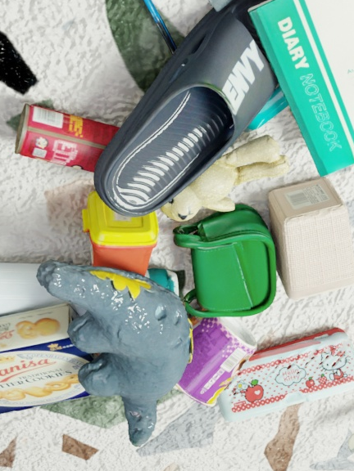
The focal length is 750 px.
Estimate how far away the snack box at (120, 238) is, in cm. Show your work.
Edges: (81, 215), (157, 240)
True size ≈ 8.9 cm
Size in the image = √((157 - 81)² + (240 - 215)²) = 80 px
Distance from the camera = focal length · true size / size in the image = 750 · 8.9 / 80 = 83.4 cm
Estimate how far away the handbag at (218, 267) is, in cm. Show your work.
Edges: (237, 204), (237, 317)
True size ≈ 13.7 cm
Size in the image = 317 - 204 = 113 px
Distance from the camera = focal length · true size / size in the image = 750 · 13.7 / 113 = 90.9 cm
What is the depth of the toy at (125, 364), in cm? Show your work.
Edges: (64, 262), (139, 446)
True size ≈ 22.3 cm
Size in the image = √((139 - 64)² + (446 - 262)²) = 199 px
Distance from the camera = focal length · true size / size in the image = 750 · 22.3 / 199 = 84.0 cm
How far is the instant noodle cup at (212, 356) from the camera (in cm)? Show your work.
Edges: (237, 321), (183, 392)
True size ≈ 11.5 cm
Size in the image = √((237 - 183)² + (392 - 321)²) = 89 px
Distance from the camera = focal length · true size / size in the image = 750 · 11.5 / 89 = 96.9 cm
